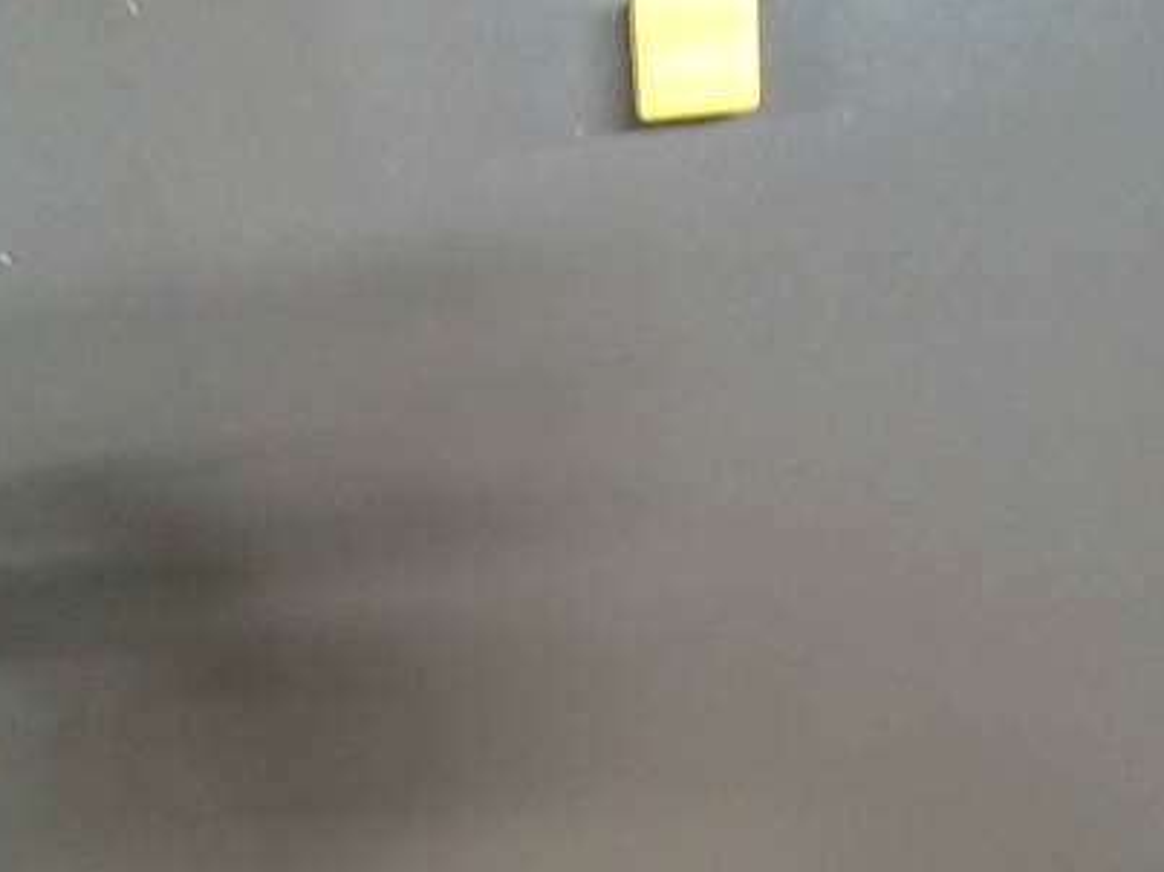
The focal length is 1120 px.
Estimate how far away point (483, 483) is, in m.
0.57
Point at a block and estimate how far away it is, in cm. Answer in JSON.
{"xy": [697, 50], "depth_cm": 47.0}
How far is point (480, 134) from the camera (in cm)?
50.5
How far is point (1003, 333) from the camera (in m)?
0.54
